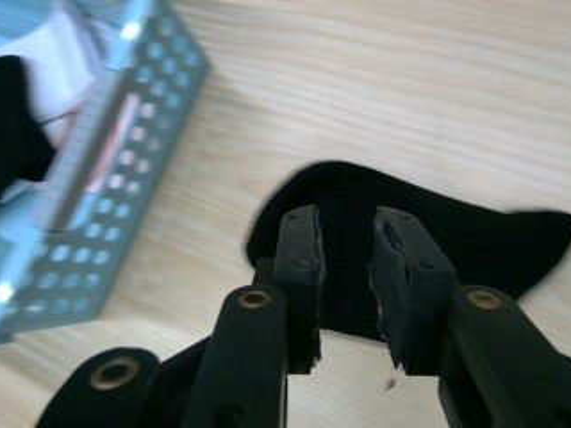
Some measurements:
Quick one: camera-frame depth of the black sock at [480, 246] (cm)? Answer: ~20.2 cm
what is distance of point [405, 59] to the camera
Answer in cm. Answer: ~23.7 cm
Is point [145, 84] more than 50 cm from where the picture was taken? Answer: No
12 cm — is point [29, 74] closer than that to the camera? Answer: No
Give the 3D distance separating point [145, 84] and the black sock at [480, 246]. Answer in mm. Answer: ~205 mm
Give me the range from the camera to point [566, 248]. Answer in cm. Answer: ~18.9 cm
